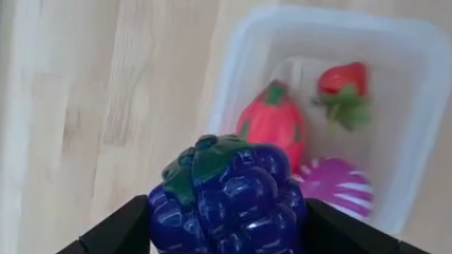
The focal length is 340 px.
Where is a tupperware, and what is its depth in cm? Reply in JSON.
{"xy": [410, 59], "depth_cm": 21.8}
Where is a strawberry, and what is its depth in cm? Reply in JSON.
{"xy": [343, 89], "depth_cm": 20.5}
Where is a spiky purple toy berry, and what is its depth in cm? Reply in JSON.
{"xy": [230, 233], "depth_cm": 9.0}
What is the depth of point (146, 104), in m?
0.301
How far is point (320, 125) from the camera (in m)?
0.244
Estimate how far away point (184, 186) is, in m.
0.095
